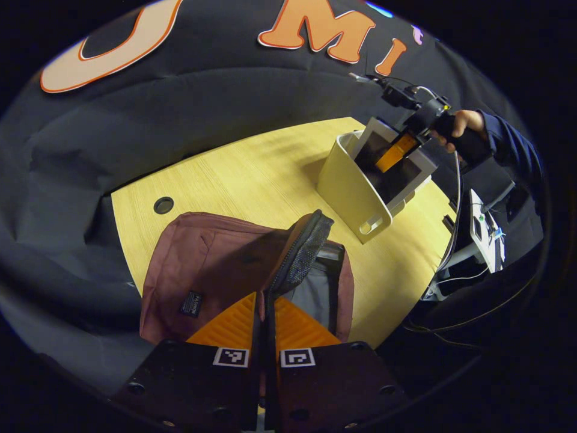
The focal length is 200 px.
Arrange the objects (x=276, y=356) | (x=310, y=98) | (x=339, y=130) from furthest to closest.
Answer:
(x=339, y=130), (x=310, y=98), (x=276, y=356)

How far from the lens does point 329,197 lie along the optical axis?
533 millimetres

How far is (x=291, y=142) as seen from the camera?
2.199 feet

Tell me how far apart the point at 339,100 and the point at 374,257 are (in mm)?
692

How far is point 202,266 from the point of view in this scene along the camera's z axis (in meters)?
0.321

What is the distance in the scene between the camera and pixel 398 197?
372 mm

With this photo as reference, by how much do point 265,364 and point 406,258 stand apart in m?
0.593

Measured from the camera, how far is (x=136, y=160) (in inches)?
14.55

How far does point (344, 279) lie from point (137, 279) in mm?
474

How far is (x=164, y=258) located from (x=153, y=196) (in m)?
0.258

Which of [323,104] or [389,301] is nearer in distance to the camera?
[389,301]

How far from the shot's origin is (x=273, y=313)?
107 millimetres

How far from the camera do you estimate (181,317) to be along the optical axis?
26.7 cm

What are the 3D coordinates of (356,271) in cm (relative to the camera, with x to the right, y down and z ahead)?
(17.9, 15.6, 45.3)

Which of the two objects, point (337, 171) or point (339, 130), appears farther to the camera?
point (339, 130)

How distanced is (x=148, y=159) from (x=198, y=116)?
0.629ft

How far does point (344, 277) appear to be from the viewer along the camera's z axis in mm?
389

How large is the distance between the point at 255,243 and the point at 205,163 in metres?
0.360

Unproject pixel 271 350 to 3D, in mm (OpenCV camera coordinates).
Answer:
(-5, 72, 70)

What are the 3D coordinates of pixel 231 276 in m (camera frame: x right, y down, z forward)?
(-0.103, 0.128, 0.328)

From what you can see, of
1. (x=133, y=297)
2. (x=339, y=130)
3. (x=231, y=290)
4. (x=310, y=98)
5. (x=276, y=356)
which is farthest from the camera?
(x=339, y=130)

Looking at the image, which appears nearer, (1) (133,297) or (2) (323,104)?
(1) (133,297)

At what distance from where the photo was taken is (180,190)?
1.557ft
